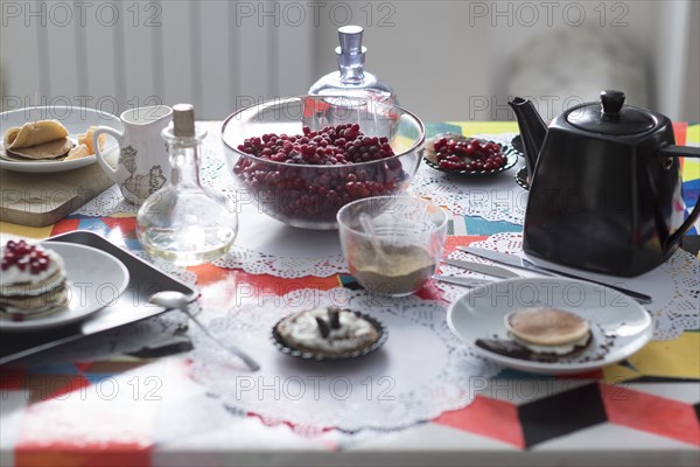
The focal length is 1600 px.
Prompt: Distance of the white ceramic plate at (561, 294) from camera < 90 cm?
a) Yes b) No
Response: b

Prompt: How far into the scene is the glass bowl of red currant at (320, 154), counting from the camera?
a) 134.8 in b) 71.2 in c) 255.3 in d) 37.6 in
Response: b

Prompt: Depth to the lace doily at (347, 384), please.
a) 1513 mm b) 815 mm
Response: a

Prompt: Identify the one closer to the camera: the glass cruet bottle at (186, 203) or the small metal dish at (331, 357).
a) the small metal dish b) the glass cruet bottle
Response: a

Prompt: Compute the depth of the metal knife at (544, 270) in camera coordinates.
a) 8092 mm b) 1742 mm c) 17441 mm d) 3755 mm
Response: b

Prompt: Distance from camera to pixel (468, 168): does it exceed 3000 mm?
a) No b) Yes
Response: a

